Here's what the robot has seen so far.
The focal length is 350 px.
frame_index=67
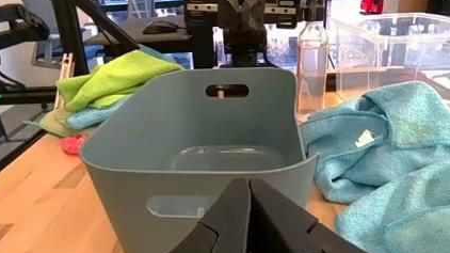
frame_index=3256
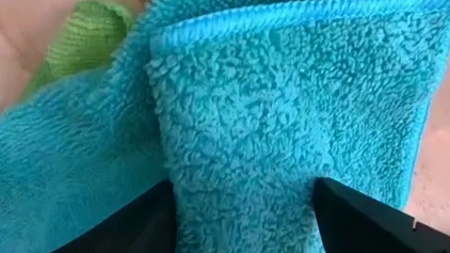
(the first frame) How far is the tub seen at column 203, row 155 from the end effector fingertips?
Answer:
388 millimeters
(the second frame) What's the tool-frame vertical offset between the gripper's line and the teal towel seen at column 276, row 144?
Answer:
up by 17 millimeters
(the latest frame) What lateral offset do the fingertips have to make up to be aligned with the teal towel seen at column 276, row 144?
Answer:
right by 6 millimeters
